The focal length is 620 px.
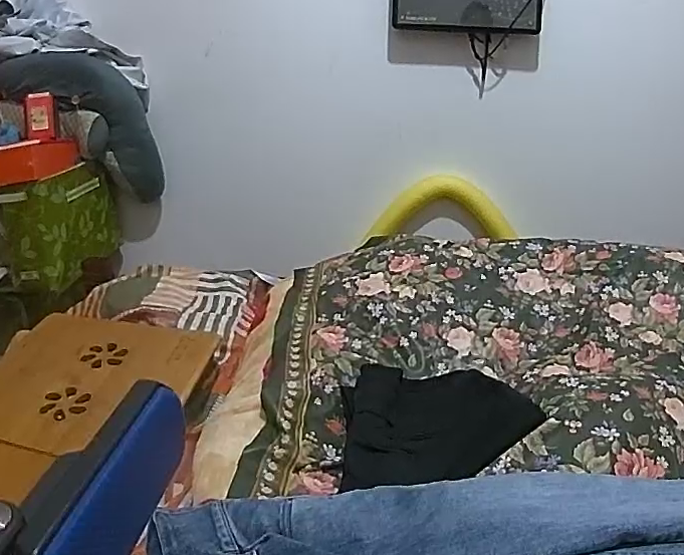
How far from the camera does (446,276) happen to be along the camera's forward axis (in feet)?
3.259

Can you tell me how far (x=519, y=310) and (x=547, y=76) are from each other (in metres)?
0.940

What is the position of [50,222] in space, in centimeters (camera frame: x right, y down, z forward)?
(-77.0, -12.5, 148.8)

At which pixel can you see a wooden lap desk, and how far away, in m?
(48,408), 0.769 m

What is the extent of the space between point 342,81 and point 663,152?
3.167 feet

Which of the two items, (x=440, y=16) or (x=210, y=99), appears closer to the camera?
(x=440, y=16)

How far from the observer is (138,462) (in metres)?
0.103

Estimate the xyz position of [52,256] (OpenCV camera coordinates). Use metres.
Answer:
(-0.771, -0.038, 1.511)

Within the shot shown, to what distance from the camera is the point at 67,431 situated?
2.405 feet

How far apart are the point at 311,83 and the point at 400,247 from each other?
811 mm

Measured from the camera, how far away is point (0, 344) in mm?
1719

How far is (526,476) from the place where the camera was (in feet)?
1.673

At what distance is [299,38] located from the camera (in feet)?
5.398

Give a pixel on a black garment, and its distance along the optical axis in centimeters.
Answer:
(430, 434), 72.0 centimeters

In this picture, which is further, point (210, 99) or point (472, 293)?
point (210, 99)

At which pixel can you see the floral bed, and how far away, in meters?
(540,328), 0.905 meters

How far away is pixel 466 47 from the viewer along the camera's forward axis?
1587 millimetres

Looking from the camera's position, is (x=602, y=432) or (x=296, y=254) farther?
(x=296, y=254)

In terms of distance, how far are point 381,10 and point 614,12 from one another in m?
0.660

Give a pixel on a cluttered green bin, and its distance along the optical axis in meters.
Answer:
[18,228], 1.466 meters

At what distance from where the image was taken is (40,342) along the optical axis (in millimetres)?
933
